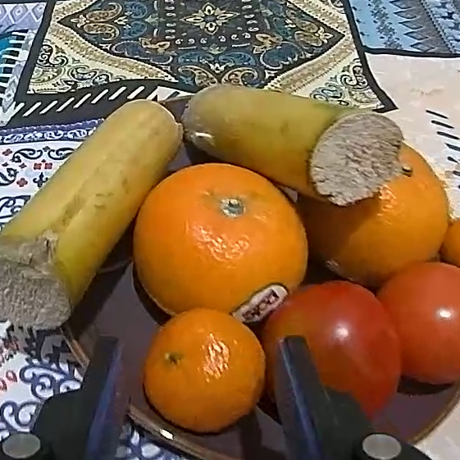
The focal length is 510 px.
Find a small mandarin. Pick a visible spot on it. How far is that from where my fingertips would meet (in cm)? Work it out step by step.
Where the fingertips would meet: pixel (205, 354), depth ≈ 13.1 cm
Small mandarin: pixel (202, 369), depth ≈ 14.0 cm
Forward = object depth - fingertip depth = 14.0 - 13.1 = 0.9 cm
Right of the fingertips ≈ -0.1 cm
Down from the fingertips ≈ 0.7 cm
Distance = sqrt(forward^2 + right^2 + down^2) = sqrt(0.9^2 + (-0.1)^2 + 0.7^2) = 1.1 cm
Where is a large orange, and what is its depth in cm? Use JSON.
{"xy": [219, 238], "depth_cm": 16.3}
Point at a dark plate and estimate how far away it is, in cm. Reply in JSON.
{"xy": [246, 449], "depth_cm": 14.9}
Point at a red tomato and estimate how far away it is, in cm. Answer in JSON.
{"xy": [336, 343], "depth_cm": 14.4}
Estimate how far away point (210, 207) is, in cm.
16.7
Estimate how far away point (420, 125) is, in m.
0.293
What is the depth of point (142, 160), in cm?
18.2
